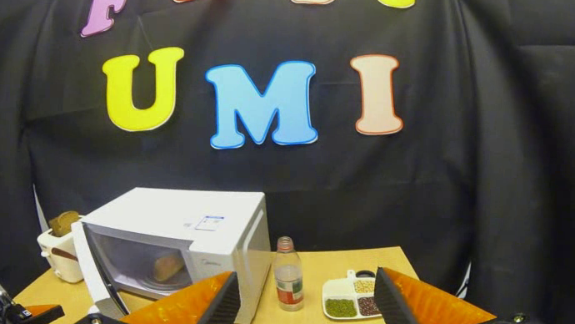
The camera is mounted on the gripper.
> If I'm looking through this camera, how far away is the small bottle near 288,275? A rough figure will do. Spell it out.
Forty-nine centimetres.
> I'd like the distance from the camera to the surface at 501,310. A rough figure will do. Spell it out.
Fifty-one centimetres.
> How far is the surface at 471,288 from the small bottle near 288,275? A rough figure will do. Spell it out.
Sixty-four centimetres.
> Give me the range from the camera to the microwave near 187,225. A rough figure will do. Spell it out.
Fifty centimetres.
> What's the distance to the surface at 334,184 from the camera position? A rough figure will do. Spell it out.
Eighty-six centimetres.
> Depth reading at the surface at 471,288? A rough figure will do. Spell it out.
Sixty-three centimetres.
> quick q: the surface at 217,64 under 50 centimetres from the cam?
Nope.
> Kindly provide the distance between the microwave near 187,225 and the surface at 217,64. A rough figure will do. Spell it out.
Fifty-eight centimetres.
